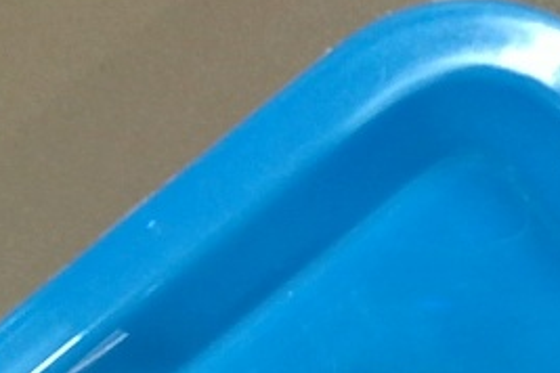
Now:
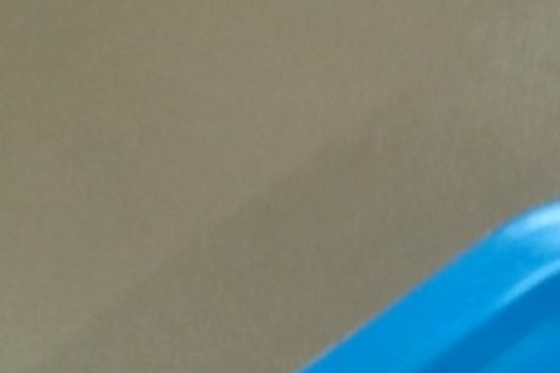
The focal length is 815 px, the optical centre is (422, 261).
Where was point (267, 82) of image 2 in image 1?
out of view
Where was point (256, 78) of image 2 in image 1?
out of view
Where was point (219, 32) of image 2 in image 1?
out of view
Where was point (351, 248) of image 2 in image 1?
[199, 104]
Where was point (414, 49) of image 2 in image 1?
out of view
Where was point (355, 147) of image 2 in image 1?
out of view
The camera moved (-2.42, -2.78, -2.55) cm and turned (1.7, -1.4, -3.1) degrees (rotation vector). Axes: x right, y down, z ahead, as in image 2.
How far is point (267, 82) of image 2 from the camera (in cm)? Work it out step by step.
Same point in image 1: out of view, so can't triangulate
Estimated depth ≈ 20.5 cm
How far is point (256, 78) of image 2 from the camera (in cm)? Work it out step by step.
Same point in image 1: out of view, so can't triangulate
Estimated depth ≈ 20.5 cm
